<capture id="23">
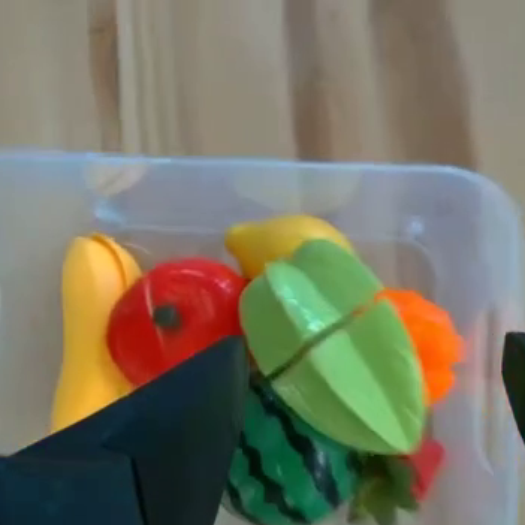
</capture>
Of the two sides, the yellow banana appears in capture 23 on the left.
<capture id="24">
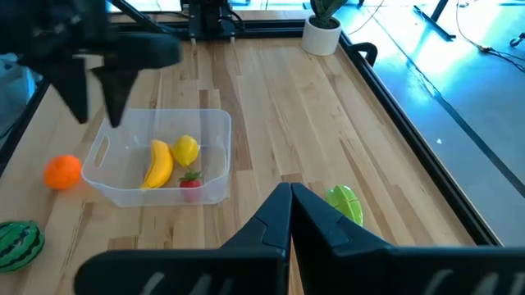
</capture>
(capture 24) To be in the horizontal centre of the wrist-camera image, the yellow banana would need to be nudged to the right.
